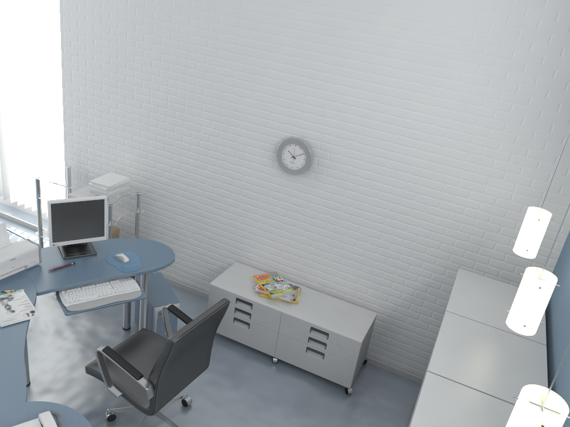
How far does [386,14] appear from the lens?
3.28 metres

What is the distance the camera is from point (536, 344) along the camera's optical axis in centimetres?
268

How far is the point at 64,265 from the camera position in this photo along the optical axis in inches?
134

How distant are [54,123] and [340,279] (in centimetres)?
303

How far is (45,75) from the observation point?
474 cm

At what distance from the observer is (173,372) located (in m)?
2.86

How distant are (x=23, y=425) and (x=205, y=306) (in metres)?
2.39

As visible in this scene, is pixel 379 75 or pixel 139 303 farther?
pixel 139 303

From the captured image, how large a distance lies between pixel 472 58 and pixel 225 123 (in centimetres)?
184

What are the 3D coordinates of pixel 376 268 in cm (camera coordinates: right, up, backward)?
(69, -41, -388)

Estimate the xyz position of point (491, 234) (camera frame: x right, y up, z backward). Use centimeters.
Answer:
(137, -14, -345)

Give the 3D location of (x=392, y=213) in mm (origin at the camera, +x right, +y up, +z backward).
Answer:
(766, -2, -3687)

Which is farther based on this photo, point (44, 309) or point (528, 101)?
point (44, 309)

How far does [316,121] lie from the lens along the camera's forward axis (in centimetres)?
371

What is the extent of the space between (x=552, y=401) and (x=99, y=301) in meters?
2.60

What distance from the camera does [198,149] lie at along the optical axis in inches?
165

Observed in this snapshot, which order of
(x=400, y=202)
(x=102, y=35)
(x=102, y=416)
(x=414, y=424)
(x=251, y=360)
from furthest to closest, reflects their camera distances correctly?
(x=102, y=35), (x=251, y=360), (x=400, y=202), (x=102, y=416), (x=414, y=424)

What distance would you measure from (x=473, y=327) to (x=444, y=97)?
145cm

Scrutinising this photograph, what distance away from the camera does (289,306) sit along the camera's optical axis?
386 cm

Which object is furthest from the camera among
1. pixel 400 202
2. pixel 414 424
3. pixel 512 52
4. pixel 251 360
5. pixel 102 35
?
pixel 102 35

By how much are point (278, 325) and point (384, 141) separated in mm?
1542

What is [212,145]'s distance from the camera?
163 inches
